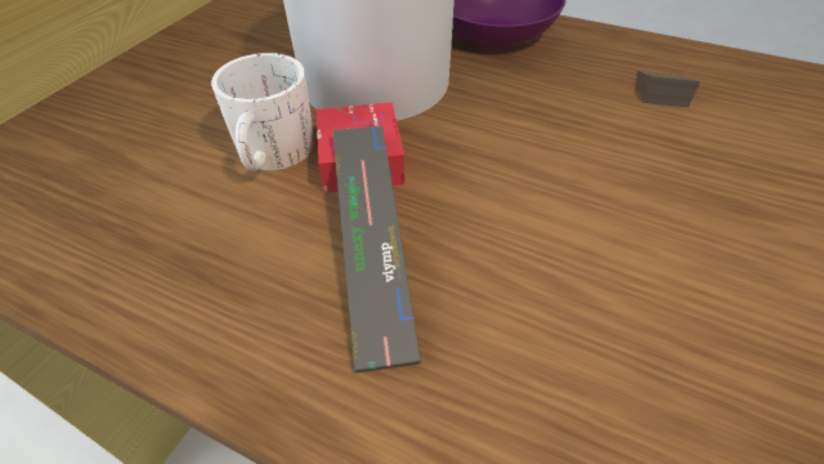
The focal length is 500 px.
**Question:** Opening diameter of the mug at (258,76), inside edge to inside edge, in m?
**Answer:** 0.069 m

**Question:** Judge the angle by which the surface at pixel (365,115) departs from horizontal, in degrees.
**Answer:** 0°

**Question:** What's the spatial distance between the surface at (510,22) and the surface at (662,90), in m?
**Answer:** 0.219 m

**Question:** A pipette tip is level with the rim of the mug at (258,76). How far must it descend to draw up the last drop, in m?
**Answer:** 0.071 m

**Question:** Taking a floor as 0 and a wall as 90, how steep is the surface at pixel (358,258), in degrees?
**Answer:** 11°

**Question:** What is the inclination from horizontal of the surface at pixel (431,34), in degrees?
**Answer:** 89°

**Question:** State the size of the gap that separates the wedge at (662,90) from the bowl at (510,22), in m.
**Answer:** 0.107 m

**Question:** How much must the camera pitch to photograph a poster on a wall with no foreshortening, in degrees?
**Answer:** 48°

